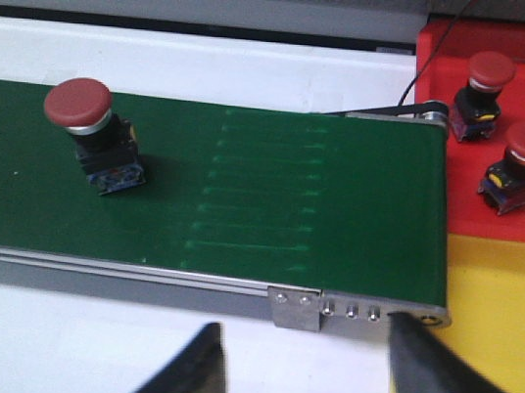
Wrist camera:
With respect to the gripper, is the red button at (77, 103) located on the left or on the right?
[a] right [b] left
b
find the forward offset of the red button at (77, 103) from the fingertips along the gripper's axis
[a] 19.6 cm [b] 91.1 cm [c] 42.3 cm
a
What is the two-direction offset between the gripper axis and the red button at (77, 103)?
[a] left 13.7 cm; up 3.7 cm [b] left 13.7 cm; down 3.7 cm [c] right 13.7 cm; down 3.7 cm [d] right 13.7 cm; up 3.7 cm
a
